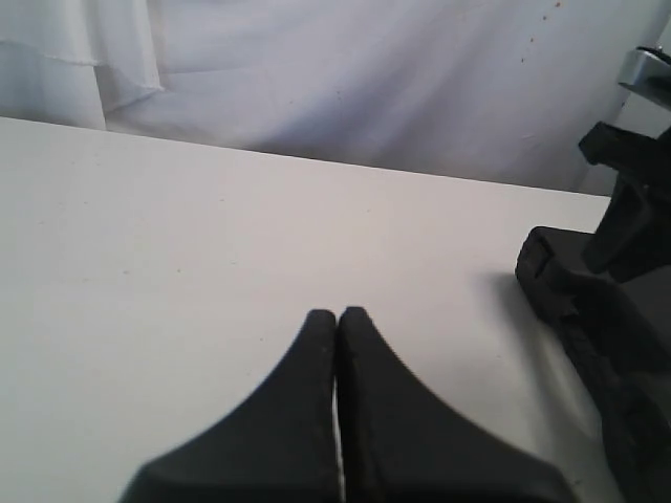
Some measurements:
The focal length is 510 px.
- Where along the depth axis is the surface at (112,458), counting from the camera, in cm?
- 29.4 centimeters.
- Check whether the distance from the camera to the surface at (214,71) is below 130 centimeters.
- Yep.
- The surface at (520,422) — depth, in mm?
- 352 millimeters.
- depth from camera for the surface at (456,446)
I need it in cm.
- 6.3 centimeters.
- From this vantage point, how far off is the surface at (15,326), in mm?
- 370 millimeters.
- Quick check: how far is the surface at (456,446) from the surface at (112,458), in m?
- 0.290 meters.
